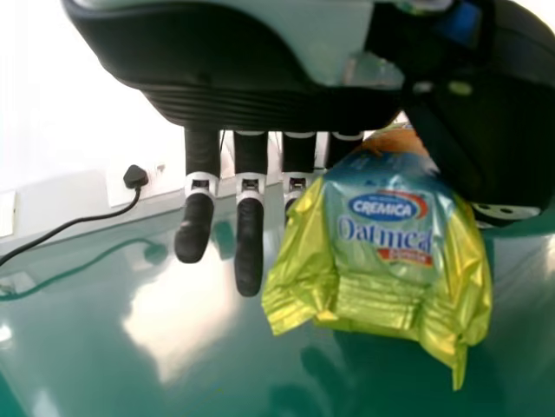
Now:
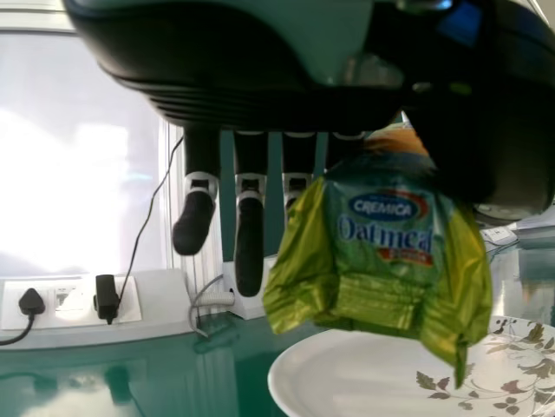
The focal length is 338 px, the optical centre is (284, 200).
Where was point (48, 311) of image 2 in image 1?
[151, 181]
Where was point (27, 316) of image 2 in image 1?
[133, 189]
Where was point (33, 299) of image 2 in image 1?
[136, 173]
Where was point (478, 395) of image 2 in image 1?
out of view
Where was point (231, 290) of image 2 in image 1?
hidden
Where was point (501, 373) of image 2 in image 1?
out of view
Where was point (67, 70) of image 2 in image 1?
out of view
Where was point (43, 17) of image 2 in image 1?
out of view
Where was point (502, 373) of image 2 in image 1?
out of view
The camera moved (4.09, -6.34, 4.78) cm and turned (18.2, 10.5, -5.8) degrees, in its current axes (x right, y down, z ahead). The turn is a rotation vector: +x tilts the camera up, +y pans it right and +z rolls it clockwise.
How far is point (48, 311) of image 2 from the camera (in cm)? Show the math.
Match in image 1: (151, 181)
Lens distortion: too large to triangulate
Depth: about 40.5 cm
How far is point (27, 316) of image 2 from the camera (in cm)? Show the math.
Match in image 1: (133, 189)
Lens distortion: too large to triangulate
Depth: about 38.8 cm
